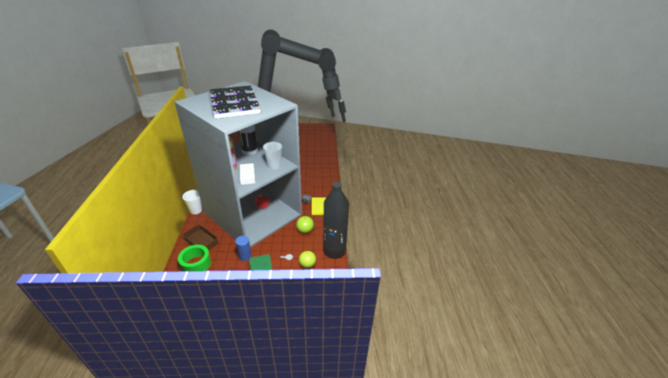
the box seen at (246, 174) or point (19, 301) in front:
the box seen at (246, 174)
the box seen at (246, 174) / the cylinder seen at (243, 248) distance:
0.3 m
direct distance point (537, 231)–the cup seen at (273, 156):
2.0 m
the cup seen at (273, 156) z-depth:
1.3 m
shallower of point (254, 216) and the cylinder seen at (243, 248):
the cylinder seen at (243, 248)
